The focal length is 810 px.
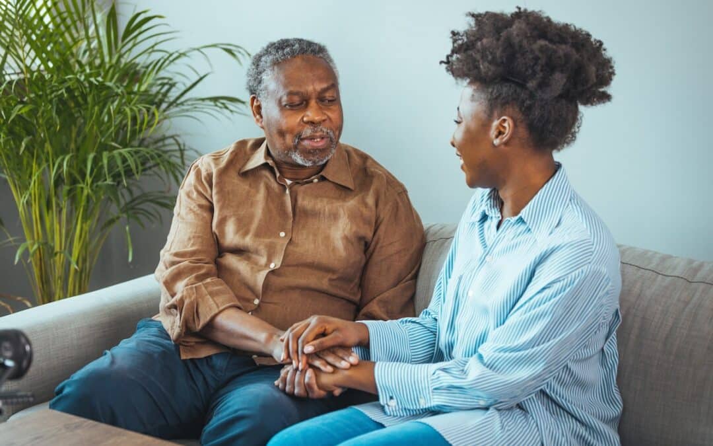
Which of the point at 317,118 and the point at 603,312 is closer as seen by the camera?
the point at 603,312

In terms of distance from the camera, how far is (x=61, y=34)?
257 cm

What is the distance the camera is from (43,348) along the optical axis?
6.48 feet

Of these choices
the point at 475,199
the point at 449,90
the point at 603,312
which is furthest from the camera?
the point at 449,90

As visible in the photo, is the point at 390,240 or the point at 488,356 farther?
the point at 390,240

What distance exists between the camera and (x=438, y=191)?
8.03ft

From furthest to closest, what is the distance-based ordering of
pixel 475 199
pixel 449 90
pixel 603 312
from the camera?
1. pixel 449 90
2. pixel 475 199
3. pixel 603 312

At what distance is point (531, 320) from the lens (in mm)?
1395

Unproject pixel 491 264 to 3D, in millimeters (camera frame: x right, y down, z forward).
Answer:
(262, 81, 1564)

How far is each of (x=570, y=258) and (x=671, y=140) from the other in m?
0.77

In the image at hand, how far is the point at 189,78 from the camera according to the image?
3043mm

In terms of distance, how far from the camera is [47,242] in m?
2.66

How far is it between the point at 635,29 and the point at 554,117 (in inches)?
26.6

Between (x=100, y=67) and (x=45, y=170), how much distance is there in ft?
1.77

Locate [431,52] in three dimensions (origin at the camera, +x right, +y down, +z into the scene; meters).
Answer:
(0.22, -0.50, 2.36)

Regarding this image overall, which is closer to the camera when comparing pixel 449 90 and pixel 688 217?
pixel 688 217

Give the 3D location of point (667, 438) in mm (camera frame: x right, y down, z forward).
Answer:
(619, 428, 1604)

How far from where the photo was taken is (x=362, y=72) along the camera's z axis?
8.34ft

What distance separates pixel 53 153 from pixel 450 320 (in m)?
1.55

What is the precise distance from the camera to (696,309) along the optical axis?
1.64m

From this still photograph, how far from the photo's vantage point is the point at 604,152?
2098 millimetres

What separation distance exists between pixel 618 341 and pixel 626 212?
50cm

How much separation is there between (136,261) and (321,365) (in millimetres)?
1906
